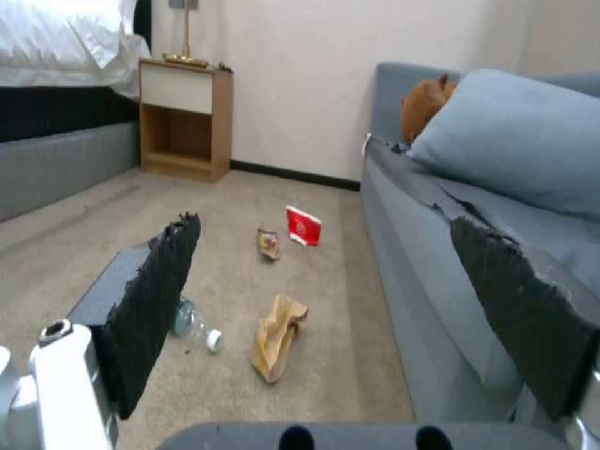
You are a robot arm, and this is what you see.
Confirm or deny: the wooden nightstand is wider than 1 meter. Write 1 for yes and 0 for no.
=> 0
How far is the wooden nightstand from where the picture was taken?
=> 1.54 meters.
